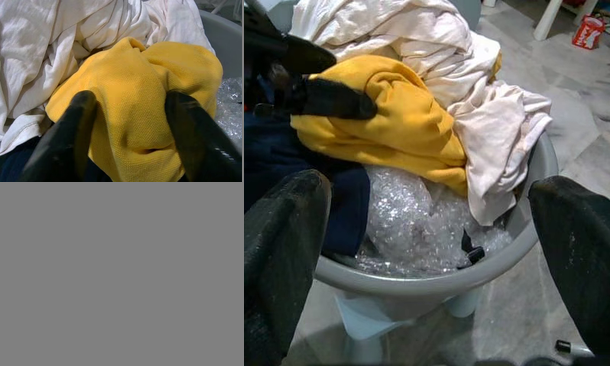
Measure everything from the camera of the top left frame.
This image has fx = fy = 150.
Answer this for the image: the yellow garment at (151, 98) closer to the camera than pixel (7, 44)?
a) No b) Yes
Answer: b
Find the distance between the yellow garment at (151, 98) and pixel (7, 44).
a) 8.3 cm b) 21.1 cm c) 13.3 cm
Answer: c
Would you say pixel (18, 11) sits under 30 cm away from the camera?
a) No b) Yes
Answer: b
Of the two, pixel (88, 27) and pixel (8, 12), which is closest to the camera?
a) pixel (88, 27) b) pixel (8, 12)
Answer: b
